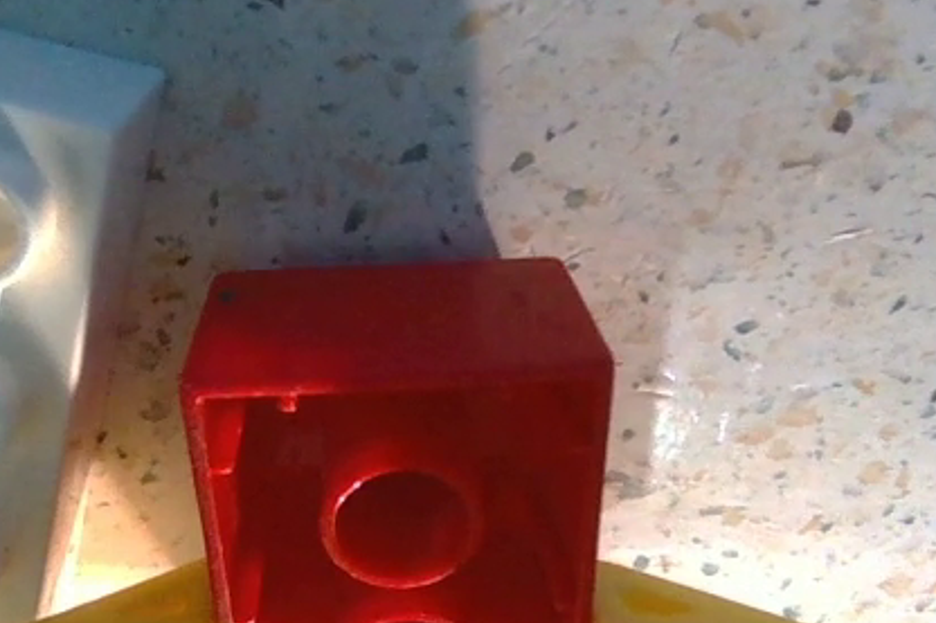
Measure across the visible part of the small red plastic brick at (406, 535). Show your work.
Real span ≈ 3.1 cm
Edges: (205, 535), (595, 535)
Span in the image = 595 - 205 = 390 px
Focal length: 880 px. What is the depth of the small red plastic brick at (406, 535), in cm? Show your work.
Depth = focal length × real span / span in the image = 880 × 3.1 / 390 = 7.0 cm
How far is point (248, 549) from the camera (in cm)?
7.3
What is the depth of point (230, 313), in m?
0.073
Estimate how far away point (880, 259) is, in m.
0.088
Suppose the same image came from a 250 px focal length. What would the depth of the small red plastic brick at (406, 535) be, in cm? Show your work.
Depth = focal length × real span / span in the image = 250 × 3.1 / 390 = 2.0 cm
